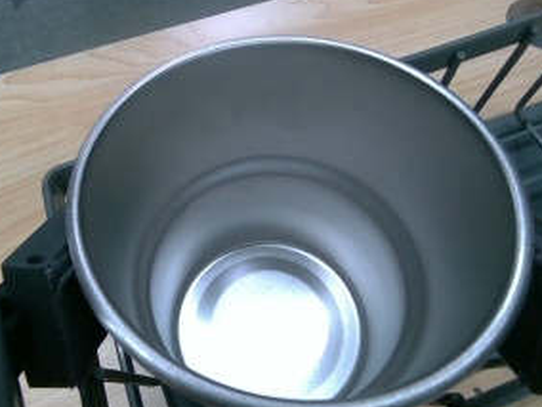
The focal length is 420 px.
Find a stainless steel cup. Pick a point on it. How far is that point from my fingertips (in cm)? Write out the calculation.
Where the fingertips would meet: at (275, 210), depth ≈ 11.2 cm
Stainless steel cup: at (298, 226), depth ≈ 11.4 cm
Forward = object depth − fingertip depth = 11.4 − 11.2 = 0.2 cm
Right of the fingertips ≈ 0.7 cm
Down from the fingertips ≈ 0.4 cm
Straight-line distance = √(forward² + right² + down²) = √(0.2² + 0.7² + 0.4²) = 0.8 cm
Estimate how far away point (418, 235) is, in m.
0.088
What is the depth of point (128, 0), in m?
1.227
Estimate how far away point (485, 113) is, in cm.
23.4
